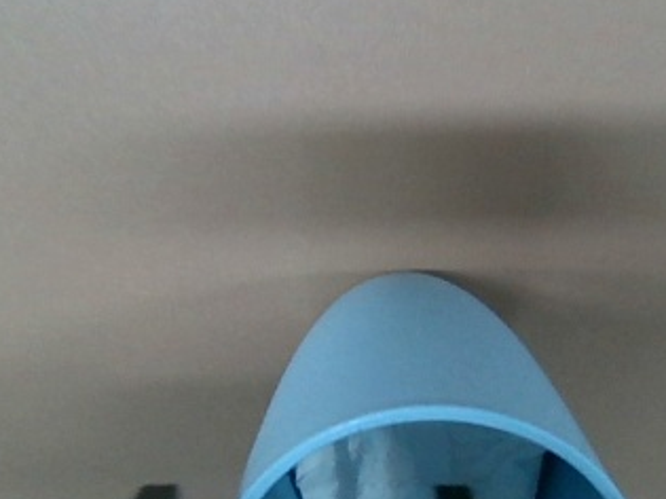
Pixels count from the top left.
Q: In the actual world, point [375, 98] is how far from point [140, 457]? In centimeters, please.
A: 13.5
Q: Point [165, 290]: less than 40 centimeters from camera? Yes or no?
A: Yes.
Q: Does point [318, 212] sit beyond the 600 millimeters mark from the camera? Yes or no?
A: No.
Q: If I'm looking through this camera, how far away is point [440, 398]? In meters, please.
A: 0.143
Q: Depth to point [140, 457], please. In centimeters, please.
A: 26.4
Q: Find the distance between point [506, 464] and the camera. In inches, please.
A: 7.9
